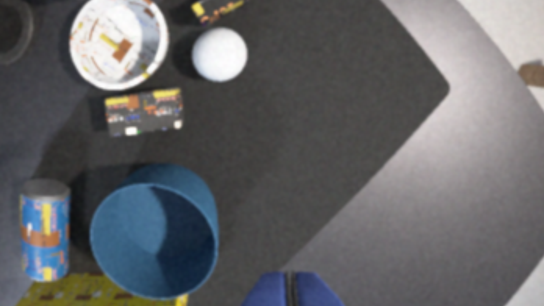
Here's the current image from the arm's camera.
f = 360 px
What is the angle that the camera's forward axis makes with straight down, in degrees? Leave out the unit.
15

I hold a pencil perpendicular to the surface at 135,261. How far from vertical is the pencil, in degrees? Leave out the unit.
87

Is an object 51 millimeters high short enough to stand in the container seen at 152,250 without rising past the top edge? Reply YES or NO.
YES

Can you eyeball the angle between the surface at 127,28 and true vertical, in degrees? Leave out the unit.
90

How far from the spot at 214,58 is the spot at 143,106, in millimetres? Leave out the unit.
92

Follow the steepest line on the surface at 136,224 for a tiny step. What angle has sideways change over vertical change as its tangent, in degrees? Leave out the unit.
90

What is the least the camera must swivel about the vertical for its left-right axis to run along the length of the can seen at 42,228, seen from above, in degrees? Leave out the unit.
76

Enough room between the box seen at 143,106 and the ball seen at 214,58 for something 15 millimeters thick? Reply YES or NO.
YES

